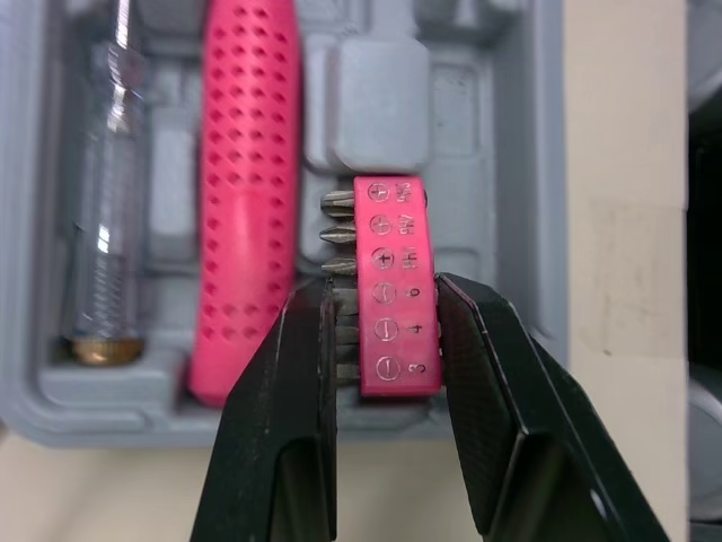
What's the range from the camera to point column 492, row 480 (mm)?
62
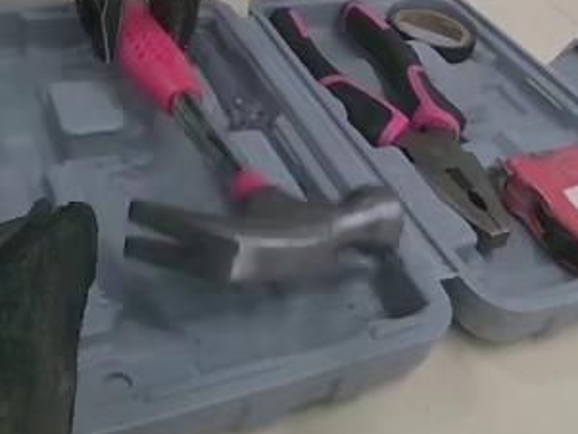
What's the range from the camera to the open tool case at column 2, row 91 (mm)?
276
